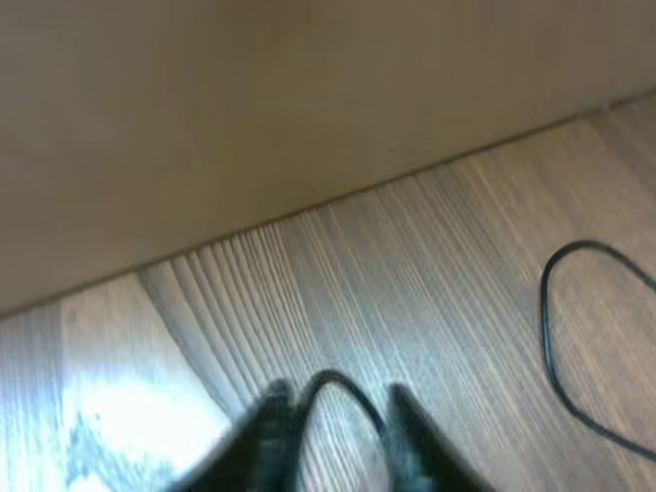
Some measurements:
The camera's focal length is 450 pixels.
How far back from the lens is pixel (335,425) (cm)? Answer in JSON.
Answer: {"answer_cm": 23.4}
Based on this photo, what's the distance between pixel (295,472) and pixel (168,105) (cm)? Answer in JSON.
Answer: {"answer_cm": 18.8}
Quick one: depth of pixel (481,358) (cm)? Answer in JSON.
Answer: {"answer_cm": 23.8}
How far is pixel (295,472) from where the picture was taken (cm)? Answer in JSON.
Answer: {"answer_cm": 22.6}
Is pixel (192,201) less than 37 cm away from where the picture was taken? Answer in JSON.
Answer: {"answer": true}
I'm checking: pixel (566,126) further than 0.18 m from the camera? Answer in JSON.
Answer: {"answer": true}
